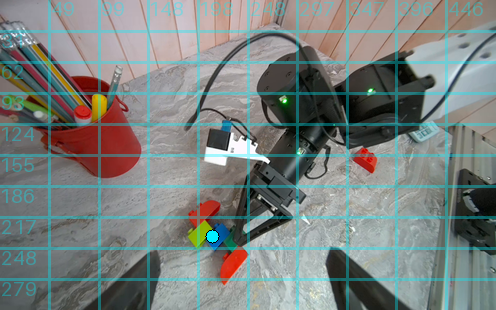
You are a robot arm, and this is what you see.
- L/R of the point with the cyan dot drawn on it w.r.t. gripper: Left
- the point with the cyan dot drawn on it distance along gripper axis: 11.1 cm
